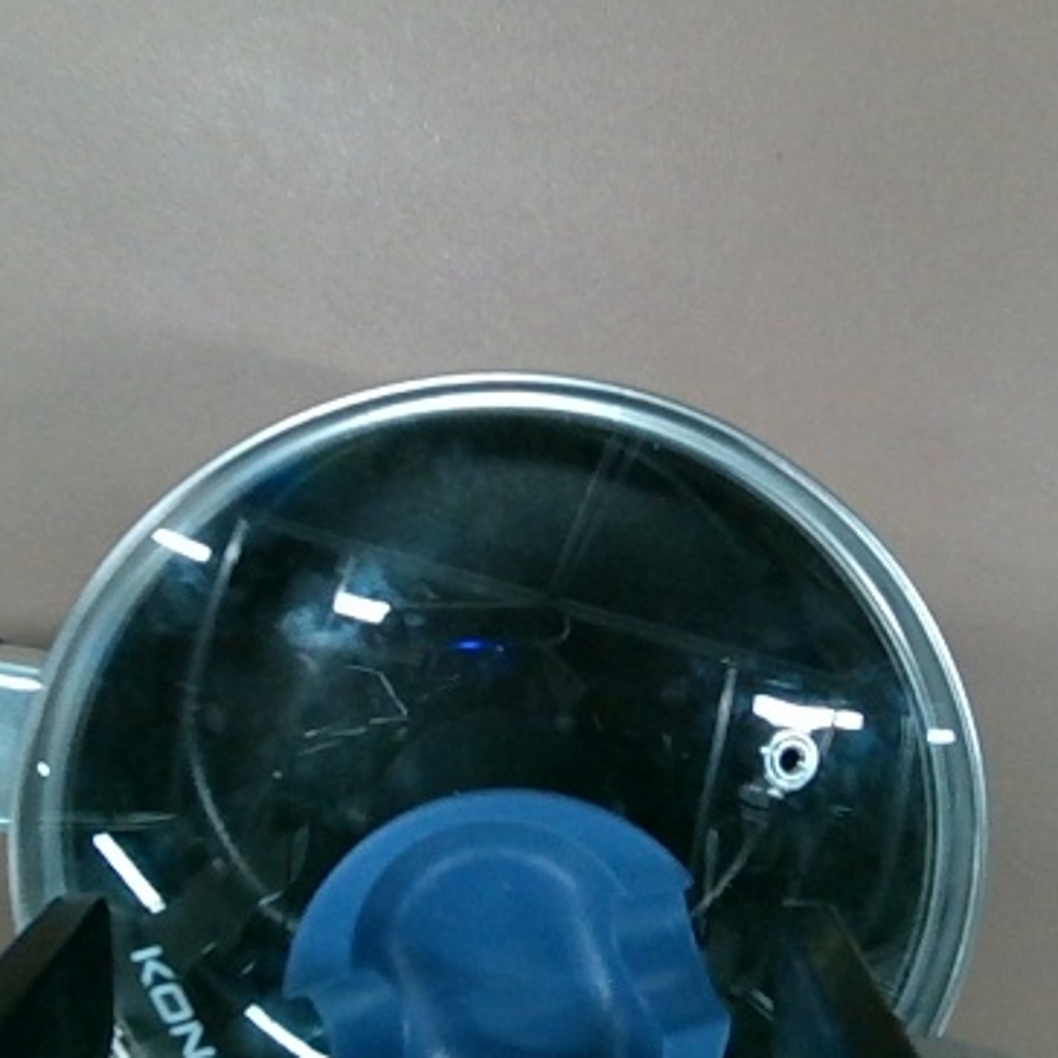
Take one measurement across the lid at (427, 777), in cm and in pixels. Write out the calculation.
Actual size ≈ 17.5 cm
Edge pixels: (27, 777), (978, 777)
Size in the image = 978 − 27 = 951 px
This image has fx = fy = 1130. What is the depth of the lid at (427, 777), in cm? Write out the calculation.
Depth = focal length × actual size ÷ size in the image = 1130 × 17.5 ÷ 951 = 20.8 cm
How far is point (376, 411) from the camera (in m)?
0.192
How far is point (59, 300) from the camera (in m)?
0.272
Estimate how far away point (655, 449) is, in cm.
19.7
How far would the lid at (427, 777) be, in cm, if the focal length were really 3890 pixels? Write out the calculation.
Depth = focal length × actual size ÷ size in the image = 3890 × 17.5 ÷ 951 = 71.6 cm
